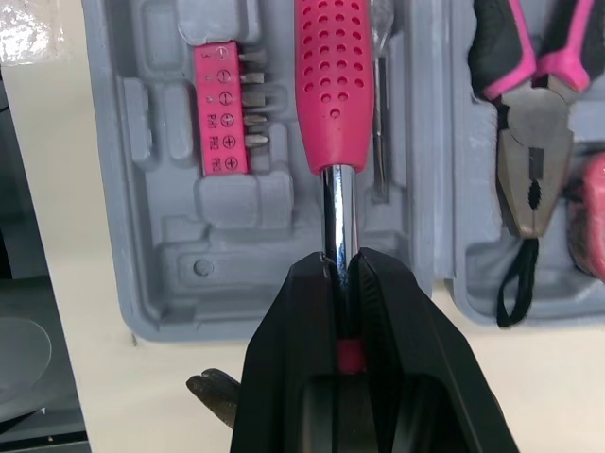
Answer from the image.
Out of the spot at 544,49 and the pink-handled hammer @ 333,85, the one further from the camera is the spot at 544,49.
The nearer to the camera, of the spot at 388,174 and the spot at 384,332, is the spot at 384,332.
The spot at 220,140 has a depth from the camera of 0.142 meters.
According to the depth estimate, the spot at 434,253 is 0.147 meters from the camera.
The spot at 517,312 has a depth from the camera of 0.142 meters.
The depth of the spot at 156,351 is 0.165 meters.
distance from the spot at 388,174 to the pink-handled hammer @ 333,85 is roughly 0.055 meters
